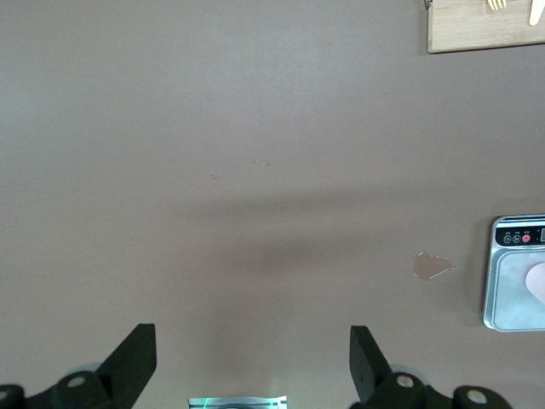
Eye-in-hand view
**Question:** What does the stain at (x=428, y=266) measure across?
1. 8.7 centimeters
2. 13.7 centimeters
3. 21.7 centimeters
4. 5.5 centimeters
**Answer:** 4. 5.5 centimeters

